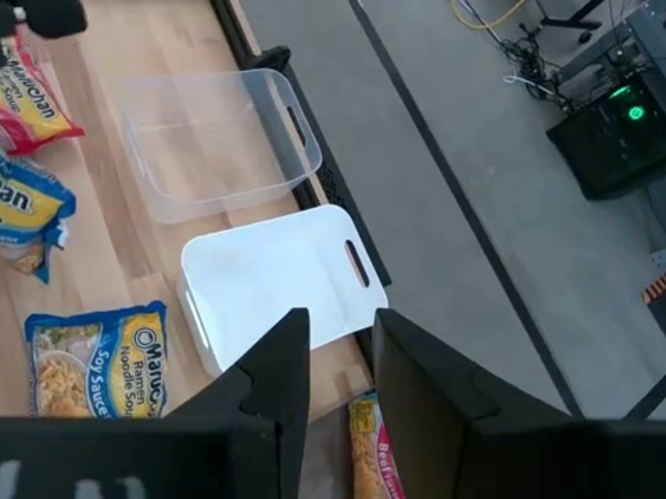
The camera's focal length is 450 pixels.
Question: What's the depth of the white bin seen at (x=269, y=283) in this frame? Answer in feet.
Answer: 1.7 ft.

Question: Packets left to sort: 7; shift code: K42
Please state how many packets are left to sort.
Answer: 7 packets

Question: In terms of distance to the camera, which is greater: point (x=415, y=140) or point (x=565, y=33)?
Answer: Point (x=565, y=33).

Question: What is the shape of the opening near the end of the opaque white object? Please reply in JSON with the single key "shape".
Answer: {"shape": "elongated oval"}

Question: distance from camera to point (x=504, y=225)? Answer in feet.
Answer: 6.6 ft.

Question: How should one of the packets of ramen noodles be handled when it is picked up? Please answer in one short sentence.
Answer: It should be gripped gently so that the dry noodles inside are not crushed.

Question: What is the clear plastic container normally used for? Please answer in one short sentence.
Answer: It is normally used for storing and organising small items.

